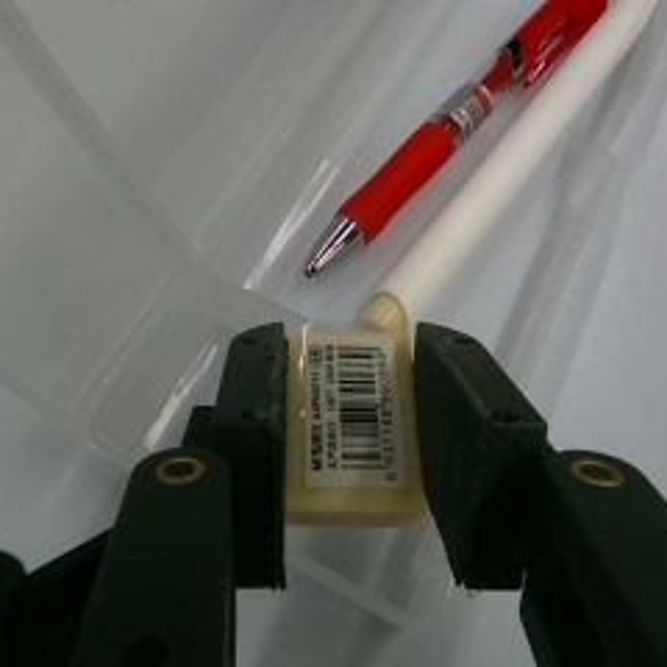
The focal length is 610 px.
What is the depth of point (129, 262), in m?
0.119
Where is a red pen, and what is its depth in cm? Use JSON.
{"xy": [409, 168], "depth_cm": 15.1}
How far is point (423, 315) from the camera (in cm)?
14.5
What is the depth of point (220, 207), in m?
0.160
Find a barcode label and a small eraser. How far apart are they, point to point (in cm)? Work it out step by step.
Barcode label: at (351, 393), depth ≈ 8.8 cm
Small eraser: at (351, 451), depth ≈ 8.4 cm
Gap across the image ≈ 0.8 cm
Depth gap = 8.8 - 8.4 = 0.4 cm
Straight-line distance = √(gap across the image² + depth gap²) = √(0.8² + 0.4²) = 0.9 cm
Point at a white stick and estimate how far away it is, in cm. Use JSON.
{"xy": [429, 265], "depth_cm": 13.7}
